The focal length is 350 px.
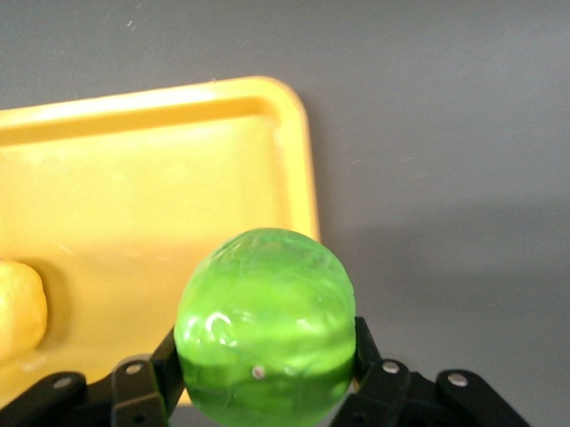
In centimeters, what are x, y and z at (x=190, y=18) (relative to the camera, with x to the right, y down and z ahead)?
(-7.8, -15.8, 27.4)

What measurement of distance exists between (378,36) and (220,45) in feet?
0.411

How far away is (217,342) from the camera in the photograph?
4.35 inches

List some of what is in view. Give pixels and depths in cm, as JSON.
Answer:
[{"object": "green apple", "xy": [264, 327], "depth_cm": 11.0}]

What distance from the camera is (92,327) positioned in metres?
0.320

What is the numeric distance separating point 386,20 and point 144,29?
19.3cm

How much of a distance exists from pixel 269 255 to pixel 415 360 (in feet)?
0.825

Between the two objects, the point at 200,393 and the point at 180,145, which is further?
the point at 180,145

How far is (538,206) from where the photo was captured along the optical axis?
0.282 metres

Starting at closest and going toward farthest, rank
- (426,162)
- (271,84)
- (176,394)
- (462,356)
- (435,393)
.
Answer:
(435,393) → (176,394) → (271,84) → (426,162) → (462,356)

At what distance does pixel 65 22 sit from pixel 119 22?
0.046 meters

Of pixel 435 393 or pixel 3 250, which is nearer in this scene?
pixel 435 393

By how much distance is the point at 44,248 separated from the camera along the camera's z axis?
0.310 m

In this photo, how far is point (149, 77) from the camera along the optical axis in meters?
0.283

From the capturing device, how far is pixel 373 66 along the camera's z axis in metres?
0.272

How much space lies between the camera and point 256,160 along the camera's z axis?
11.28 inches

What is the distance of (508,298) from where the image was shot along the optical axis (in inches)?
11.68

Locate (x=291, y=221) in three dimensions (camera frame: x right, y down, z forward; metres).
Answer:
(0.003, 0.006, 0.273)
